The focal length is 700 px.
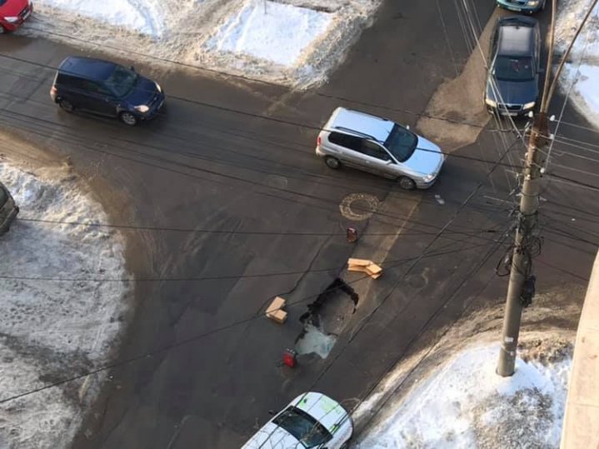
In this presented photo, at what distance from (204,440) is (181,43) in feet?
50.5

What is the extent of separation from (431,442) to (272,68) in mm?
14369

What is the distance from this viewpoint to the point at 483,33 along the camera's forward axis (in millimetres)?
25371

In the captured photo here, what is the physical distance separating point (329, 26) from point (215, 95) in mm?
5557

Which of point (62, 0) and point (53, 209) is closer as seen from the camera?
point (53, 209)

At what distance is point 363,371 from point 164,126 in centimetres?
1081

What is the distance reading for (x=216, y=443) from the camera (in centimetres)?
1568

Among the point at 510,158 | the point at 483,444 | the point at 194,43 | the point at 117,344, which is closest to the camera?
the point at 483,444

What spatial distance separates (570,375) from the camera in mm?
13723

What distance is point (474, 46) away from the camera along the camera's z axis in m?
25.0

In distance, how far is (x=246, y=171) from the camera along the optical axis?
2125 cm

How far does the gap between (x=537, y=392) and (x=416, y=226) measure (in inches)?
223

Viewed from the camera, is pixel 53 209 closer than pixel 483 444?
No

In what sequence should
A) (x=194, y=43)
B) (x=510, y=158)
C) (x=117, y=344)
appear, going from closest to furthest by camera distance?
(x=117, y=344), (x=510, y=158), (x=194, y=43)

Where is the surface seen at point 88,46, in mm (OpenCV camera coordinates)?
(-7775, -6576, 25848)

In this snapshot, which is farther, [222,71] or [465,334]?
[222,71]

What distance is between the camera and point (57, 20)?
27068 millimetres

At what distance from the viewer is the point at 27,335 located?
58.2 ft

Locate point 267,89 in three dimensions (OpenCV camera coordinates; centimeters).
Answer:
(-110, -458, 2377)

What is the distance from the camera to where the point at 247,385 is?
54.5 ft

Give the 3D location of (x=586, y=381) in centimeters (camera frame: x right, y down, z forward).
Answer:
(544, 298, 1325)

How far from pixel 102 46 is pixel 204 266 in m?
11.3

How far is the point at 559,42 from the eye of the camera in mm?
24760
